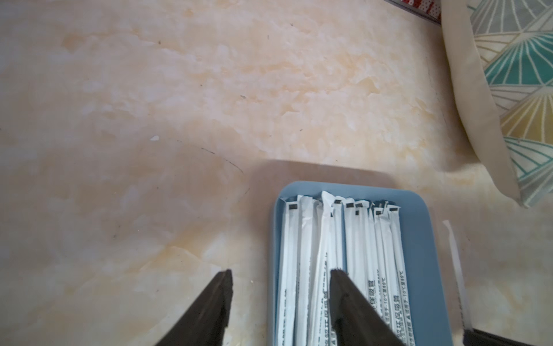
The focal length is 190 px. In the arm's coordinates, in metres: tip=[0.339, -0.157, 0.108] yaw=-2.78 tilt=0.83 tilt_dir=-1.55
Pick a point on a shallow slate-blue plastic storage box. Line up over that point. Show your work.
Shallow slate-blue plastic storage box: at (429, 311)
Where the gripper would land: (244, 259)
Error right in the image: about 0.193 m
Error up in the image: about -0.053 m
Image right, in the arm's axes = (cos(yaw), sin(yaw)) = (cos(-2.78), sin(-2.78)) = (-0.935, -0.354)
Image up, in the arm's axes = (-sin(yaw), cos(yaw)) = (0.354, -0.935)
Move = error right * image right + error up * image up = 0.193 * (-0.935, -0.354) + (-0.053) * (0.354, -0.935) = (-0.199, -0.019) m
Goal = tip + move = (0.339, -0.157) + (-0.199, -0.019) = (0.140, -0.176) m
Distance to move = sqrt((-0.199)^2 + (-0.019)^2) = 0.200 m
Lined up already (within 0.02 m)? 0.200 >= 0.02, so no
